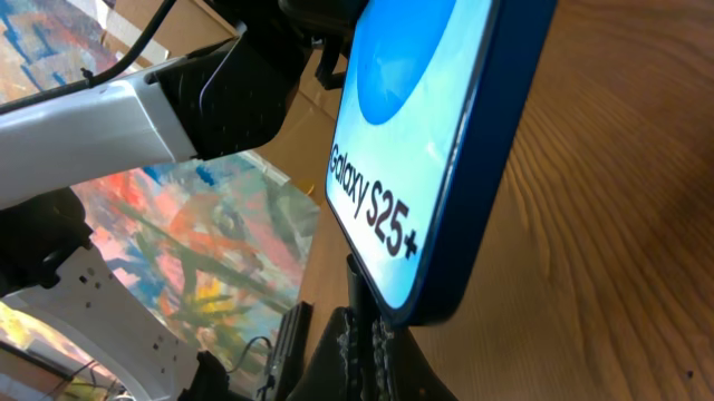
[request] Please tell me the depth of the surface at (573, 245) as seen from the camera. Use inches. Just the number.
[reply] 12.4
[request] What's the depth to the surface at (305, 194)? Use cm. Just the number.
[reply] 95.5
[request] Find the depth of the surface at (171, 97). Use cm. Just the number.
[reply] 20.1
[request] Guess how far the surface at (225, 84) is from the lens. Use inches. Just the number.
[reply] 7.7
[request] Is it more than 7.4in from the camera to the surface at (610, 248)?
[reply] Yes.
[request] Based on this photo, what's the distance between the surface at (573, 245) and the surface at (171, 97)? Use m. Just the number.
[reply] 0.331
